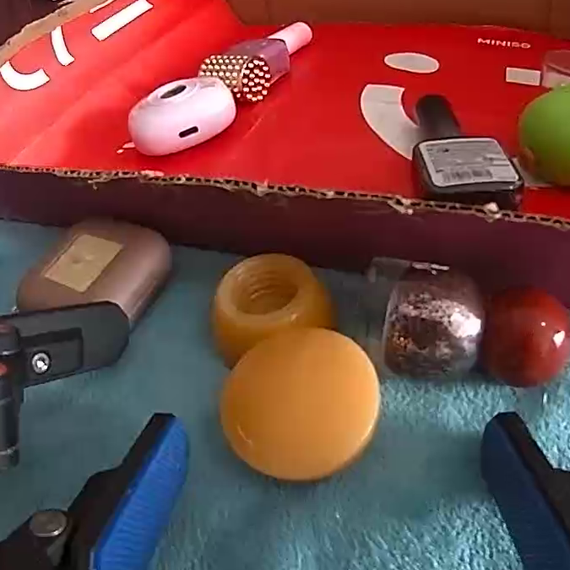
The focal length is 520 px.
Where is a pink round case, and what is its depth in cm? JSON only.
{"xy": [181, 115], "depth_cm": 21.4}
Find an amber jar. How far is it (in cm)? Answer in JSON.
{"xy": [272, 297], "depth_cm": 14.4}
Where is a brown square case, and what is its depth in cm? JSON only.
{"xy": [94, 263], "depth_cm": 15.8}
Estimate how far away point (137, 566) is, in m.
0.076
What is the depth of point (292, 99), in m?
0.254
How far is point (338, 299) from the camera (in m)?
0.157
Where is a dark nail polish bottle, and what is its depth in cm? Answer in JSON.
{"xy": [457, 161], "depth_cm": 16.7}
